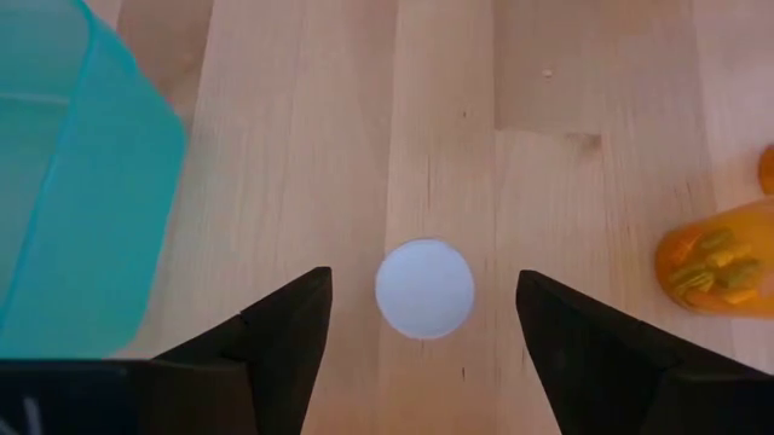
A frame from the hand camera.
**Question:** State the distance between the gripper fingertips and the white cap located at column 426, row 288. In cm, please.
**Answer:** 0.6 centimeters.

